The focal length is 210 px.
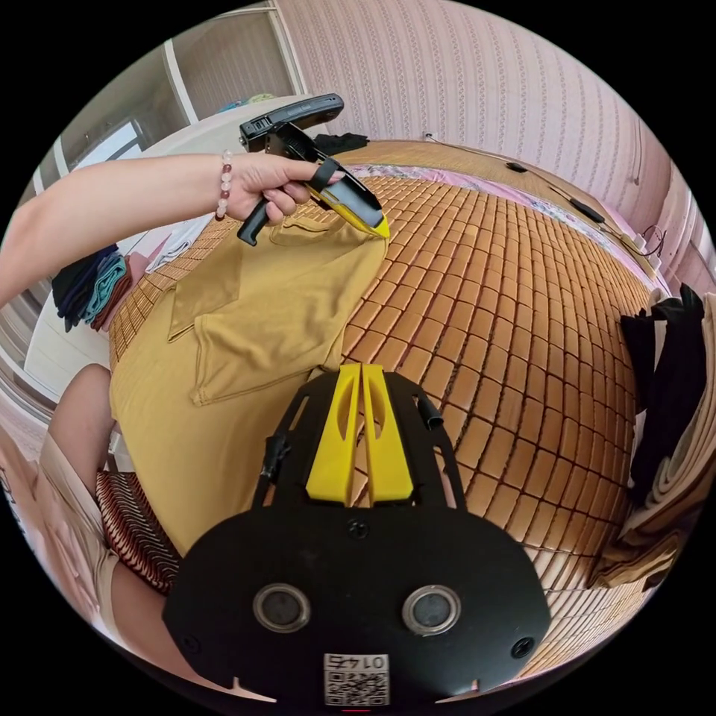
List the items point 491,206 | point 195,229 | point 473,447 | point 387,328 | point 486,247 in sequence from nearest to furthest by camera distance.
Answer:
1. point 473,447
2. point 387,328
3. point 486,247
4. point 491,206
5. point 195,229

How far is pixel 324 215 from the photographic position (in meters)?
0.396

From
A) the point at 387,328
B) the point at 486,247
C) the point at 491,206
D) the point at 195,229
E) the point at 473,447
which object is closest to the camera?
the point at 473,447

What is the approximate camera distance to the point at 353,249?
1.022 feet

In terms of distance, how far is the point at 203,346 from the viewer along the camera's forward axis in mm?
256

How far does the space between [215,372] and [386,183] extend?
0.627 meters

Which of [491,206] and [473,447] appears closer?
[473,447]

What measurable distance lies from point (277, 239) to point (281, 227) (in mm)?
51

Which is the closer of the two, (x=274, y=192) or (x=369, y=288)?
(x=274, y=192)

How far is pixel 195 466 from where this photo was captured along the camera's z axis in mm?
179

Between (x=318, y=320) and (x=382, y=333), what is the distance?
3.19 inches

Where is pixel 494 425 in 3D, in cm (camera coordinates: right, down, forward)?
(12.2, 5.4, 16.1)

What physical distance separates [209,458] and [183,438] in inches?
2.24

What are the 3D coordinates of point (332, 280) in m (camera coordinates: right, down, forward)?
(-0.039, -0.121, 0.282)

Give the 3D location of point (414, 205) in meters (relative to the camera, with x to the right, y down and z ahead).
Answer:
(0.117, -0.340, 0.361)

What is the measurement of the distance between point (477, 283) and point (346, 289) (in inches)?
6.92

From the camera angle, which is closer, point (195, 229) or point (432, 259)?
point (432, 259)

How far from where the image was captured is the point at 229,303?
29.6cm

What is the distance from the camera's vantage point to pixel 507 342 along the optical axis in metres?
0.197

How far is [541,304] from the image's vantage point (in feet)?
0.698

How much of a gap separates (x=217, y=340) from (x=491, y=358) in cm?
34.5

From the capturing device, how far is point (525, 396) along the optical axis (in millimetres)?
168

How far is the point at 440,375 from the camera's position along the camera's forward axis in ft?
0.625
